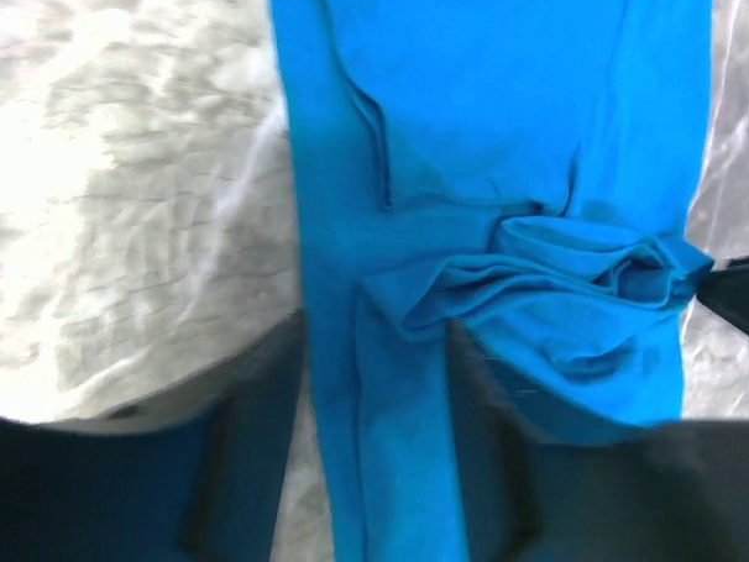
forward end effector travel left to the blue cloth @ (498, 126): 8.4 cm
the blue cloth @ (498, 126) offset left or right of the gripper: right 4.6 cm
